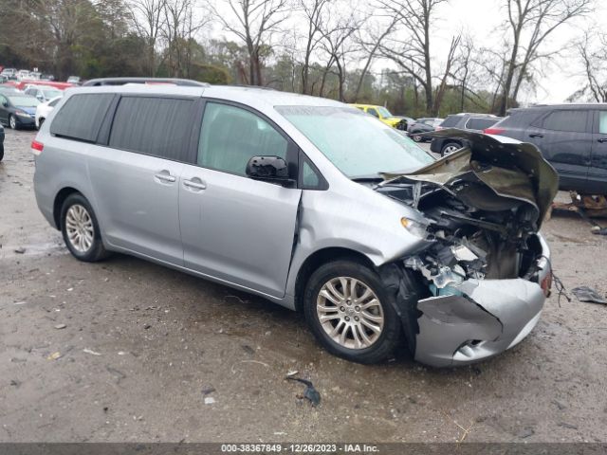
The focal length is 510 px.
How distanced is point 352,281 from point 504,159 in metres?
1.45

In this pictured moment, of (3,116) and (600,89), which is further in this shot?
(600,89)

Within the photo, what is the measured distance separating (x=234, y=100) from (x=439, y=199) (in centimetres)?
179

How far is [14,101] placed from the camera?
65.7 feet

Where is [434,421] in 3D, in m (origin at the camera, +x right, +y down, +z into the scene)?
(0.77, 1.14, 2.99)

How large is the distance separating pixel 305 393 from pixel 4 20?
58541 mm

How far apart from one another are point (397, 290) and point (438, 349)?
1.44 feet

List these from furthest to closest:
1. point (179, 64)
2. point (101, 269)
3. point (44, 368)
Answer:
point (179, 64)
point (101, 269)
point (44, 368)

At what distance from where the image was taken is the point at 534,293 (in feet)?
10.8

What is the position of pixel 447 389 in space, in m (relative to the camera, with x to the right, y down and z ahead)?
(0.94, 1.06, 3.32)

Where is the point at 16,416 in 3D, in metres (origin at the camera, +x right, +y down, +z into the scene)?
(-1.63, 1.07, 2.89)

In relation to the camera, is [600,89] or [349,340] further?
[600,89]

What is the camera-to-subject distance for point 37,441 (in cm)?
270

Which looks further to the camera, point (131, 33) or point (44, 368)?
point (131, 33)

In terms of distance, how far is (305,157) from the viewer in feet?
11.9

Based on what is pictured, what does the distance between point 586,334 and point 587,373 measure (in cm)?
68

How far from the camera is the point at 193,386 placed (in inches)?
128

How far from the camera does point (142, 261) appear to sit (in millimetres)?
5496

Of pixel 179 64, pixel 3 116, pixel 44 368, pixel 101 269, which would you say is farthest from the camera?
pixel 179 64

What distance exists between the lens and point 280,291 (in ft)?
12.3

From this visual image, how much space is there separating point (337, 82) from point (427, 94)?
7.25m

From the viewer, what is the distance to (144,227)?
4.52 meters

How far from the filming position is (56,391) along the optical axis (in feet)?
10.3
